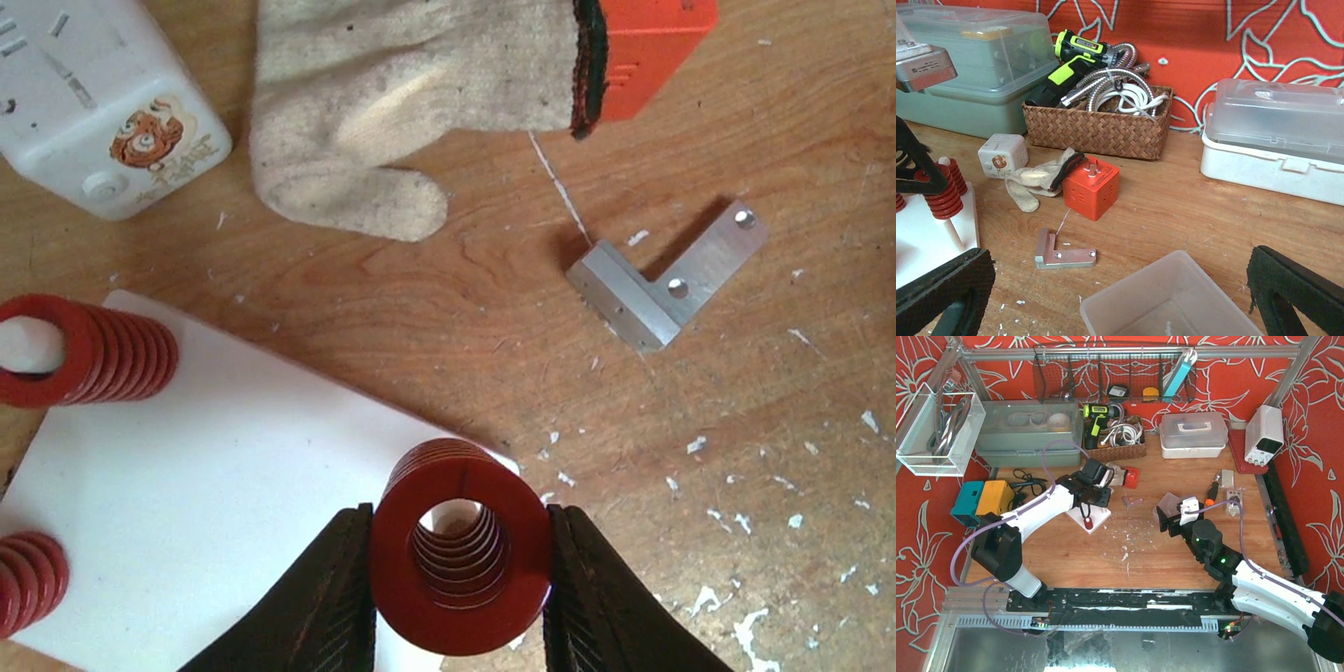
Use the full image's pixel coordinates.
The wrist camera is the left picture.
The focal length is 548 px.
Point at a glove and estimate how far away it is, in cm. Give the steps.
Location: (406, 98)
Opposite edges: (251, 120), (570, 120)
Apparent span = 570 - 251 = 319 px
Physical span ≈ 10.6 cm
Depth = focal length × physical span / apparent span = 548 × 10.6 / 319 = 18.2 cm
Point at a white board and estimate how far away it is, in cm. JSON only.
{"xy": [238, 476], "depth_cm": 18.9}
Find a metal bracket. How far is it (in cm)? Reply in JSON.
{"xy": [672, 281], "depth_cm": 21.2}
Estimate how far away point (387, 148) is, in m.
0.177
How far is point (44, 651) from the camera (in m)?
0.181
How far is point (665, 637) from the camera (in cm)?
5.3
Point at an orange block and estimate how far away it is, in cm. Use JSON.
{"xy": [644, 49], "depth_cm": 17.4}
